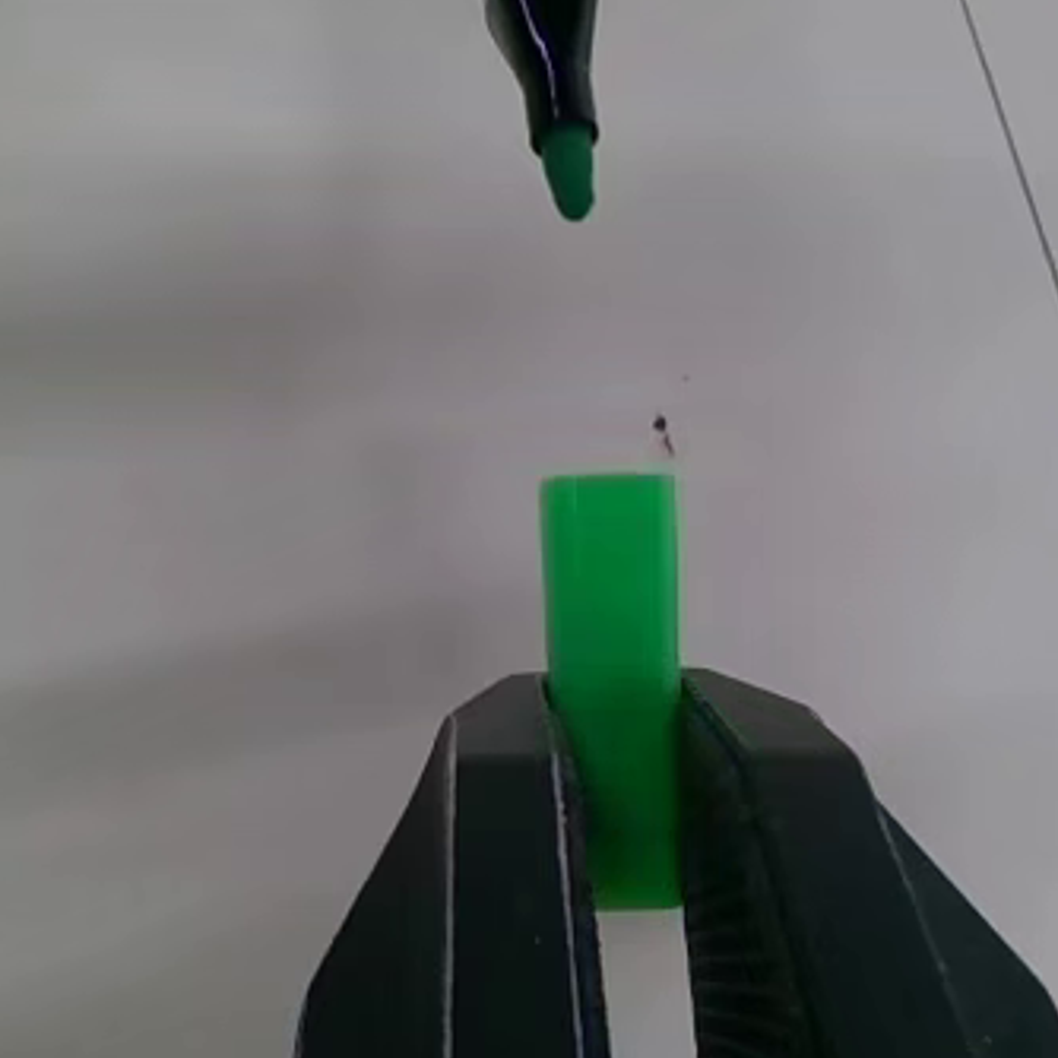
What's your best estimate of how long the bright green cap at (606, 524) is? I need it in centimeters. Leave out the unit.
3.2
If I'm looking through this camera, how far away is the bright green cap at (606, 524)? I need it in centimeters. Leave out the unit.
9.3
